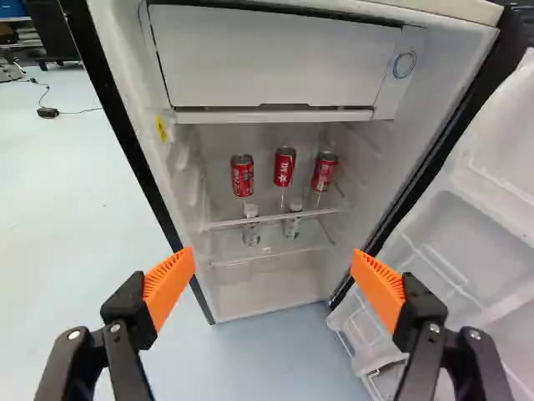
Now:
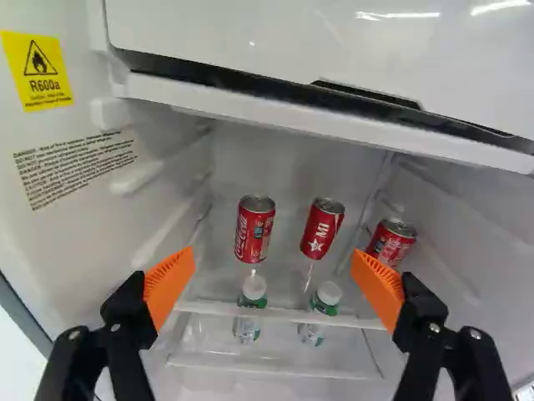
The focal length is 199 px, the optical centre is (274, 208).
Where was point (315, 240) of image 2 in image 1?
[281, 174]
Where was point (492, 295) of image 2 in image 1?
[369, 181]
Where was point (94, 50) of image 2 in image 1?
[163, 108]
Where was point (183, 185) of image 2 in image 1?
[193, 156]
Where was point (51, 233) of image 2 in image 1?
[174, 188]
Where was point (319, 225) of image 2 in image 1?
[282, 165]
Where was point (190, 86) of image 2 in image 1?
[206, 114]
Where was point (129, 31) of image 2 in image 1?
[180, 100]
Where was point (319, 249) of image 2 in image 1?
[285, 179]
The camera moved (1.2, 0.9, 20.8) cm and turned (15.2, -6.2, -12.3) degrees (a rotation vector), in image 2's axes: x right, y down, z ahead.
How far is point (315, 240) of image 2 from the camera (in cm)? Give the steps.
Match in image 1: (281, 174)
Lens distortion: small
Without the rotation = (281, 174) rotated by (-15.2, 6.2, 12.3) degrees = (304, 231)
Disparity in x = 304 - 315 = -11 px
Pixels from centre = 304 - 274 = 30 px
Depth = (focal length * move right - pixels from centre * move ahead) / disparity = (199 * 1.2 - 30 * 20.8) / (-11) = (238.8 - 624) / (-11) = -385.2 / (-11) = 35.0 cm
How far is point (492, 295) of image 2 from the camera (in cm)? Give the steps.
Match in image 1: (369, 181)
Lens distortion: too large to triangulate
Depth ≈ 22.1 cm
